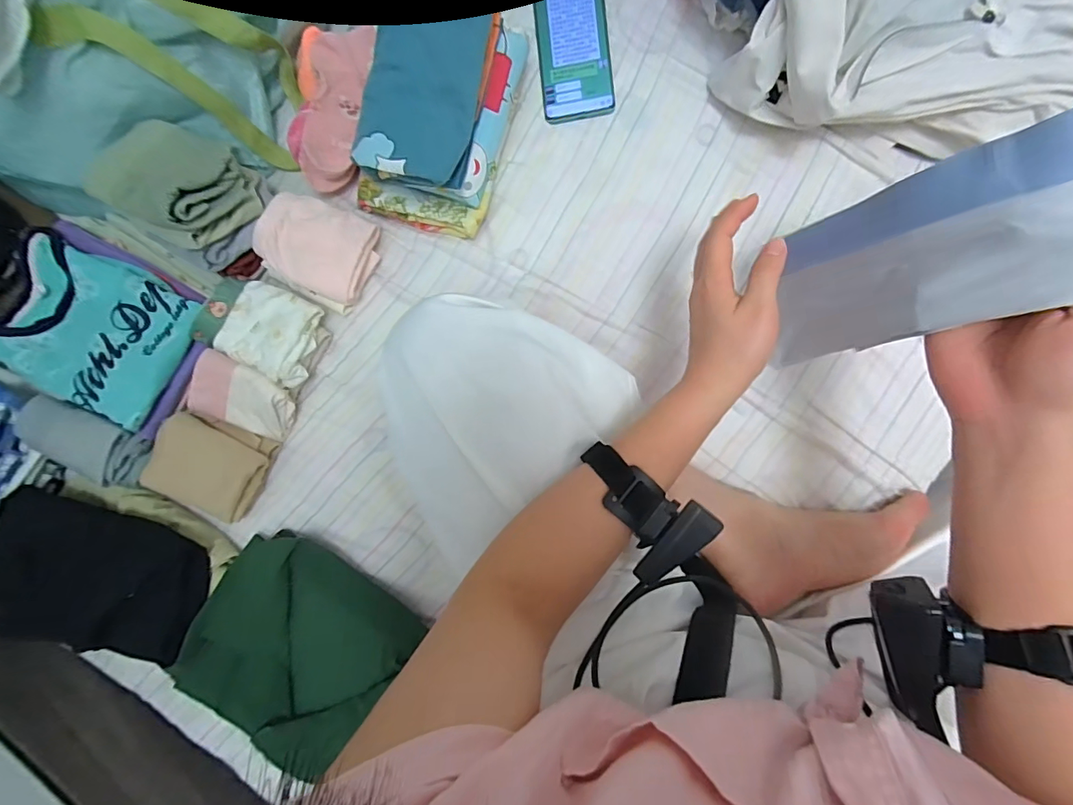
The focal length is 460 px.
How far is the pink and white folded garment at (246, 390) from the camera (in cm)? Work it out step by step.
Endpoints: (192, 376), (294, 422)
Actual size ~ 11.8 cm
Size in pixels = sqrt((294 - 192)**2 + (422 - 376)**2) = 112 px
Distance from the camera = focal length * actual size / size in pixels = 460 * 11.8 / 112 = 48.5 cm
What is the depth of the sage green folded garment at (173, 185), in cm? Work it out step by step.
Endpoints: (112, 144), (253, 221)
Actual size ~ 15.2 cm
Size in pixels = sqrt((253 - 112)**2 + (221 - 144)**2) = 161 px
Distance from the camera = focal length * actual size / size in pixels = 460 * 15.2 / 161 = 43.4 cm
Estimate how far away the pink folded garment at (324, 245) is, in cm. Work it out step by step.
Endpoints: (261, 215), (371, 275)
Actual size ~ 13.0 cm
Size in pixels = sqrt((371 - 261)**2 + (275 - 215)**2) = 125 px
Distance from the camera = focal length * actual size / size in pixels = 460 * 13.0 / 125 = 47.8 cm
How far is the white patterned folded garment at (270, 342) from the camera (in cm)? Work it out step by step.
Endpoints: (225, 318), (313, 365)
Actual size ~ 10.6 cm
Size in pixels = sqrt((313 - 225)**2 + (365 - 318)**2) = 100 px
Distance from the camera = focal length * actual size / size in pixels = 460 * 10.6 / 100 = 48.8 cm
